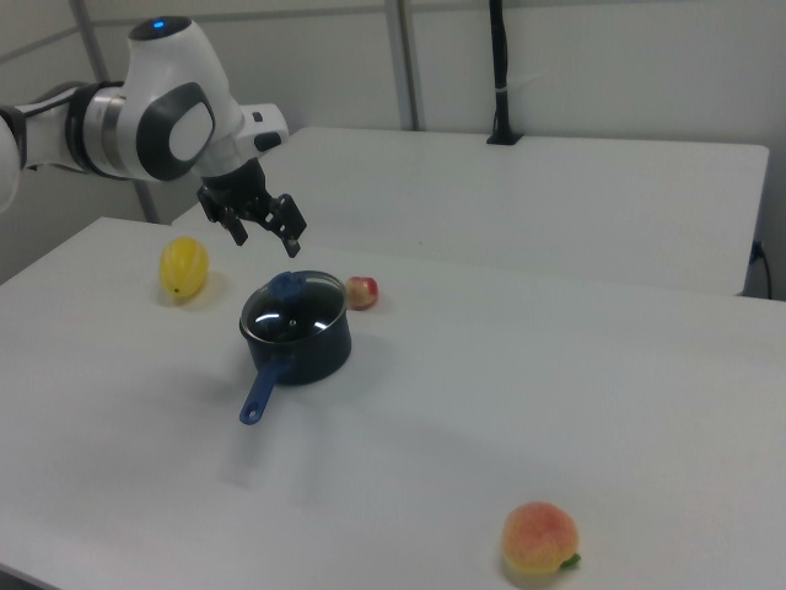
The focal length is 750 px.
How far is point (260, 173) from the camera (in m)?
0.958
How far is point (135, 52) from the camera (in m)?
0.786
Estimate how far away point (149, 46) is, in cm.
78.0
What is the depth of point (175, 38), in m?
0.783
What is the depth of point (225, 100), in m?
0.860
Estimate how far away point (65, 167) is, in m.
0.831
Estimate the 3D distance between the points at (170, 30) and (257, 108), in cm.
16.1
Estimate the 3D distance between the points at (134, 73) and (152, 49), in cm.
3.1
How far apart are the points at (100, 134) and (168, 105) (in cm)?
7.9
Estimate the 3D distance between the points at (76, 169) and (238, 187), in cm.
19.0
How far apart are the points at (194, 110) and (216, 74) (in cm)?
6.8
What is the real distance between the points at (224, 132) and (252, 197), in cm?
10.6
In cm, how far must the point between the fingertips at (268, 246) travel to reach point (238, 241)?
4.5
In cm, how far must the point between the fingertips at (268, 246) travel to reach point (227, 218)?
7.5
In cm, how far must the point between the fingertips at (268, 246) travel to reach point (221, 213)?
7.9
